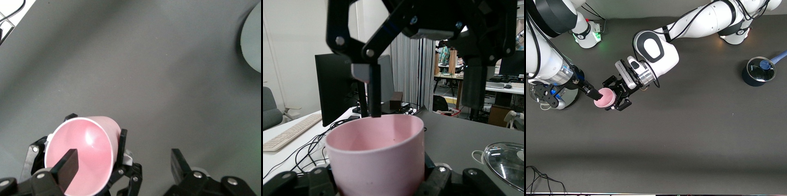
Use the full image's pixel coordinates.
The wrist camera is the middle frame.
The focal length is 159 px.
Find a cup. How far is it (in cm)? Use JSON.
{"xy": [376, 159], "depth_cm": 8.5}
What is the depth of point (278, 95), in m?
1.993
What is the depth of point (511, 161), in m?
0.473
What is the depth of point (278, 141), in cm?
84.9
